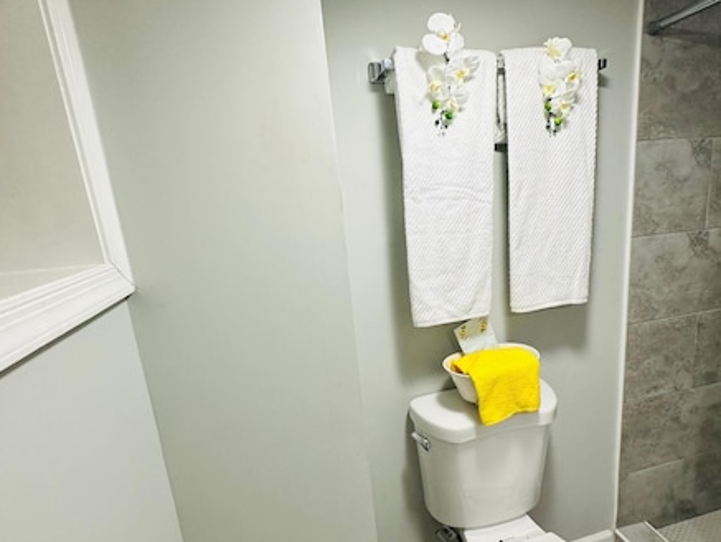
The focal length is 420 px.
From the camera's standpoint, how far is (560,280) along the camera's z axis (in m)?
1.12

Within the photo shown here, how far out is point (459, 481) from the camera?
108 cm

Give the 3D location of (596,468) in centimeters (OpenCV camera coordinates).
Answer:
(84, 70, 135)

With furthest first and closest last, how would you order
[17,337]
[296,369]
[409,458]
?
[409,458], [296,369], [17,337]

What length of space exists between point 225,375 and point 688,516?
5.92 ft

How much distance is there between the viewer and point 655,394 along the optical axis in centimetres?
131

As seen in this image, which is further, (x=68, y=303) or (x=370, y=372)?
(x=370, y=372)

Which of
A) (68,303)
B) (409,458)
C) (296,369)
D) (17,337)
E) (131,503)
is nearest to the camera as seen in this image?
(17,337)

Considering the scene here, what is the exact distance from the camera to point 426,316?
1.06 metres

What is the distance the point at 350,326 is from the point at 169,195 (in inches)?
15.7

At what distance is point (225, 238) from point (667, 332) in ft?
4.55

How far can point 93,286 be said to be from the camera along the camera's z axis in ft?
2.12

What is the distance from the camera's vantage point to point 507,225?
3.75 feet

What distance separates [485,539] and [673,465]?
0.85 metres

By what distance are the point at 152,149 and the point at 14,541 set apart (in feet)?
1.87

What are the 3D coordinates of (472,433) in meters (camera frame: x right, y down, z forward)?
(0.30, 0.43, 1.04)

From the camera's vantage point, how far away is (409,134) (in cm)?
99

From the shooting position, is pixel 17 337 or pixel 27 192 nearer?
pixel 17 337

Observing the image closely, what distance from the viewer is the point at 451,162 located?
101cm

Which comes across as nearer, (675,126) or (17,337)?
(17,337)

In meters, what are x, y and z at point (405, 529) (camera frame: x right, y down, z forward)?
(0.15, 0.83, 1.27)

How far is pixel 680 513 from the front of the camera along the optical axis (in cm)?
141

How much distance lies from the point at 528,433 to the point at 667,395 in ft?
2.11
